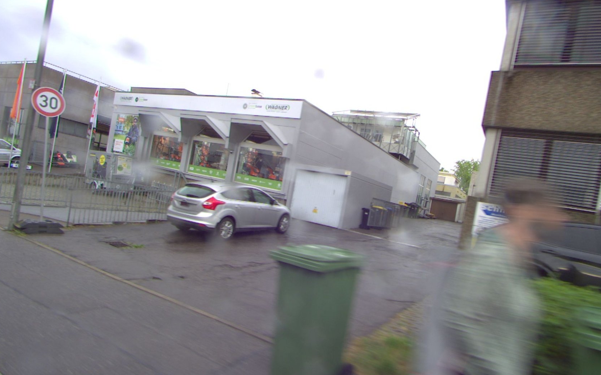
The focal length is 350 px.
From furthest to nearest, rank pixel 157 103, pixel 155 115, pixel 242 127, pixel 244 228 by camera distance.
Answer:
pixel 157 103 → pixel 155 115 → pixel 242 127 → pixel 244 228

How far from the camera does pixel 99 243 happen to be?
7.96m

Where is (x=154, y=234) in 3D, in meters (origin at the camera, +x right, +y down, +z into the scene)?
(-3.83, 1.19, 9.41)

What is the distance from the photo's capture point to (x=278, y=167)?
1923 centimetres

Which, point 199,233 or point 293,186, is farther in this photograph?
point 293,186

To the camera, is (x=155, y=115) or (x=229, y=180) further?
(x=155, y=115)

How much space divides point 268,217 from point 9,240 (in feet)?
19.7

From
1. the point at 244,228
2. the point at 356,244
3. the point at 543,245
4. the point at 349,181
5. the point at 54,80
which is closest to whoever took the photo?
the point at 543,245

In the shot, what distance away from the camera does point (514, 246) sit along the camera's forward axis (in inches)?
55.0

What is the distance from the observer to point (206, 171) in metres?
19.8

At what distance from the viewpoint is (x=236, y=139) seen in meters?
18.2

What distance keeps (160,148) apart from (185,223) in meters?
16.0

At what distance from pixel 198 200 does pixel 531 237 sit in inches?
328

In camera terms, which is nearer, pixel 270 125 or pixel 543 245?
pixel 543 245

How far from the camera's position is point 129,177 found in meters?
20.7

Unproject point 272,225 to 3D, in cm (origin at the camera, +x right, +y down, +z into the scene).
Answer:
(-87, 113, 1103)

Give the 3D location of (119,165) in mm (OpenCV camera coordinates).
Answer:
(-10088, -1195, 20243)

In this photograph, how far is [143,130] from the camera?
2199cm

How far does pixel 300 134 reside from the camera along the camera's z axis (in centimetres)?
1651

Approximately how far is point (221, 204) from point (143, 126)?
15.1 m

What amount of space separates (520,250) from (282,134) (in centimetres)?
1572

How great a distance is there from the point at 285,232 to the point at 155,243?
4258 millimetres

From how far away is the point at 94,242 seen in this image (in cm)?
793
